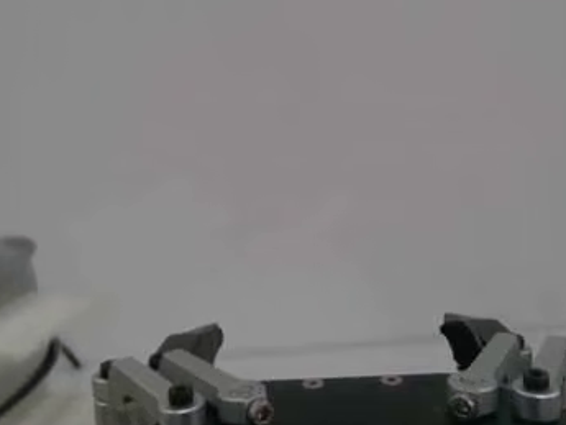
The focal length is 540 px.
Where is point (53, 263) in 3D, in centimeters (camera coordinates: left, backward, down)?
(28.7, -68.8, 6.3)

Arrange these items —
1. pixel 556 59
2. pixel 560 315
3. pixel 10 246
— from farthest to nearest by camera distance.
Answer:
1. pixel 560 315
2. pixel 556 59
3. pixel 10 246

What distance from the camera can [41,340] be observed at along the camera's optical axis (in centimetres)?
28.7

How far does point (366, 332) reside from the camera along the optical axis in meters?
0.66

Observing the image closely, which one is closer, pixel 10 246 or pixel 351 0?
pixel 10 246

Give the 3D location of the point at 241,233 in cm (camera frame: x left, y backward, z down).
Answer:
(4.8, -64.9, 2.5)

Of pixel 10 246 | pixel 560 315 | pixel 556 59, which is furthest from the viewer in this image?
pixel 560 315

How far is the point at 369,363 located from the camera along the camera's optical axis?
615mm

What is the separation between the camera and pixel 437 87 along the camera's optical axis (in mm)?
586

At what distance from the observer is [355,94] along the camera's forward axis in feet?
1.96

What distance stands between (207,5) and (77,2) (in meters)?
0.15

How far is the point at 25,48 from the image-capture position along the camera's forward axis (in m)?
0.63

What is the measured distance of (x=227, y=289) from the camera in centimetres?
66.8

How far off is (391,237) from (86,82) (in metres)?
0.40

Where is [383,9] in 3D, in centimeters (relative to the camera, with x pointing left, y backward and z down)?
(-10.8, -57.4, -21.9)

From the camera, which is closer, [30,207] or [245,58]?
[245,58]

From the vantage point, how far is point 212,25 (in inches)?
23.62

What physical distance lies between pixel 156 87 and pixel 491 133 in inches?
15.02

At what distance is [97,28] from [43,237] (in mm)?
262

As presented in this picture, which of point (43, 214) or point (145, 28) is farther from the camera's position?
point (43, 214)

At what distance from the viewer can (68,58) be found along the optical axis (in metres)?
0.63

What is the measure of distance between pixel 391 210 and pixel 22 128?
17.68 inches

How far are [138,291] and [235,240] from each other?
142 mm
